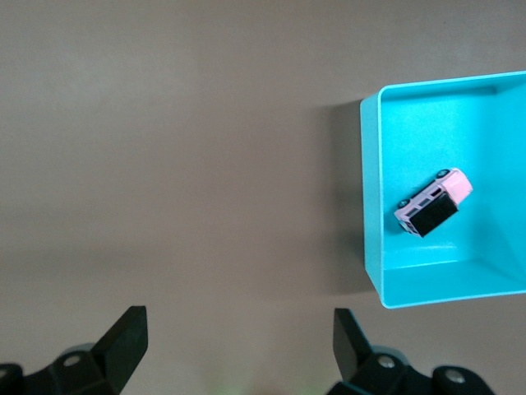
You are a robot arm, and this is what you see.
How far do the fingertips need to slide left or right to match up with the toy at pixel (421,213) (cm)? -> Right 25.9 centimeters
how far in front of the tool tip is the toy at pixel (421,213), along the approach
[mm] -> 332 millimeters
